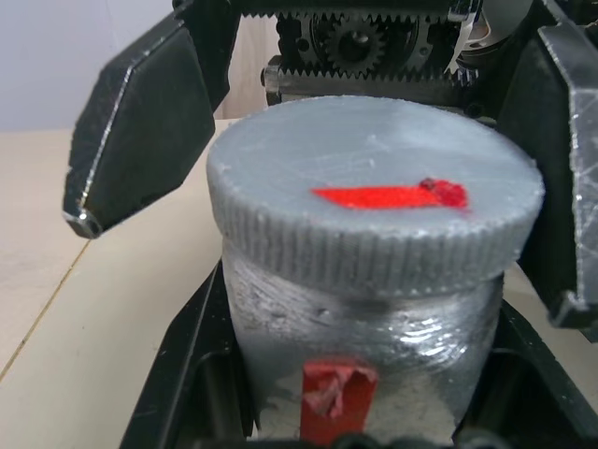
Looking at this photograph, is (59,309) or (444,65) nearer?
(444,65)

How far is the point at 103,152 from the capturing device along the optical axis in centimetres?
5.6

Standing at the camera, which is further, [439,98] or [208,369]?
[439,98]

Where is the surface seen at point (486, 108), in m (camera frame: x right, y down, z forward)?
(0.045, -0.029, 0.089)

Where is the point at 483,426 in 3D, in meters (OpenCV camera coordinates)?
(0.033, 0.036, 0.065)

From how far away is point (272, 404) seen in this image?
2.46 inches

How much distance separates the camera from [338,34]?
9.1cm

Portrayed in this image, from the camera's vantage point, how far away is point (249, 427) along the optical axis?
2.66 inches

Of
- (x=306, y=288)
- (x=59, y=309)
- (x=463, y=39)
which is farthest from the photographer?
(x=59, y=309)

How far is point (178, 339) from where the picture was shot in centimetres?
6.2

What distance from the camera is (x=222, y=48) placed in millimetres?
92

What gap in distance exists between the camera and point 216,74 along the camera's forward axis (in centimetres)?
9.1

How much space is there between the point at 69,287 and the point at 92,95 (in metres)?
0.277

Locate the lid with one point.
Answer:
(374, 201)

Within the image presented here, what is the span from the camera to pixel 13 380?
220 mm

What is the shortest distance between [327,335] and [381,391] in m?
0.013

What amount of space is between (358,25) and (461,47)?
25 millimetres
